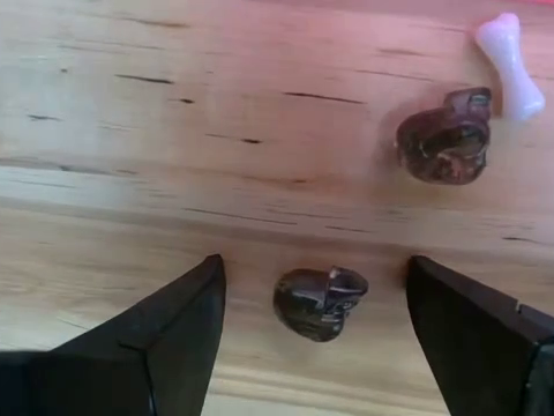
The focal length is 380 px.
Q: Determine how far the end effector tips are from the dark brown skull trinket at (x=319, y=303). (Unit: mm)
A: 11 mm
